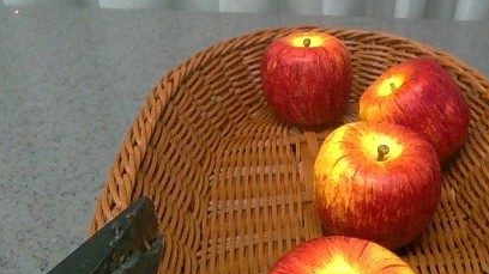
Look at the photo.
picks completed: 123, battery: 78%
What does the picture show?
Red and yellow apples sit in a brown wicker basket on a grey speckled surface.

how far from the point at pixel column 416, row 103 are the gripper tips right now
19.9 cm

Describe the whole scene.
A brown woven basket holding four red and yellow apples rests on a grey speckled surface. One of the apples is cut off by the bottom edge of the photo. A dark gripper part reaches in at the lower left.

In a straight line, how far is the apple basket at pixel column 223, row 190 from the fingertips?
22.7 cm

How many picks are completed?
123 picks

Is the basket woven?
Yes, the basket is woven.

